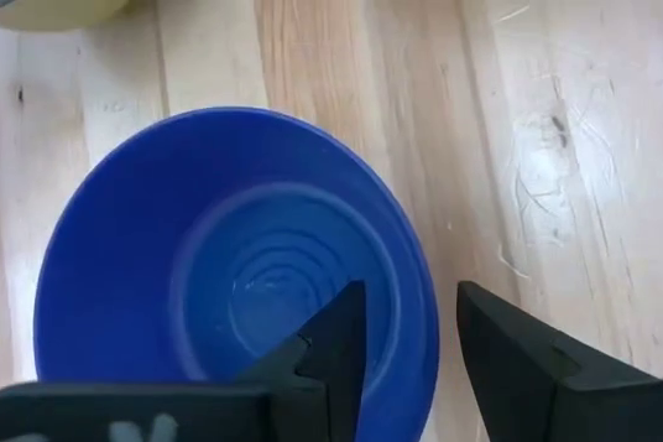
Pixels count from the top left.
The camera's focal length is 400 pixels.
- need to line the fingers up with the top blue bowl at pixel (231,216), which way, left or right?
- My answer: left.
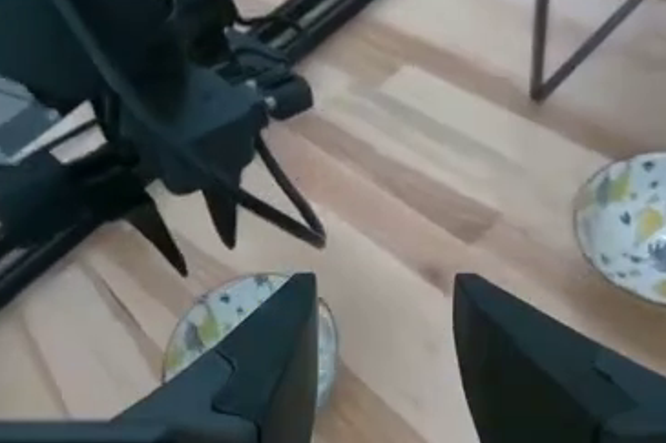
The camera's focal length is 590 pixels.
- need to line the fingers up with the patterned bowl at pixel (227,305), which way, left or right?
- My answer: left.
